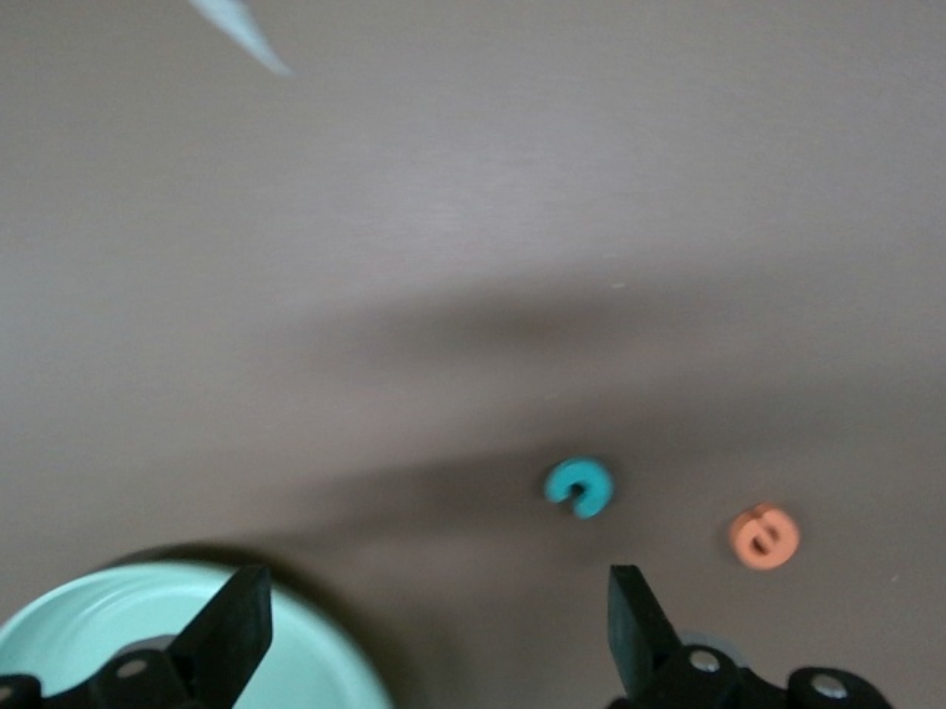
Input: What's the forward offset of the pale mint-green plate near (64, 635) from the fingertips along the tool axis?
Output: About 8.7 cm.
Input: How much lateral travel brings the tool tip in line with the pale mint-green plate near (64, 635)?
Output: Left 17.7 cm.
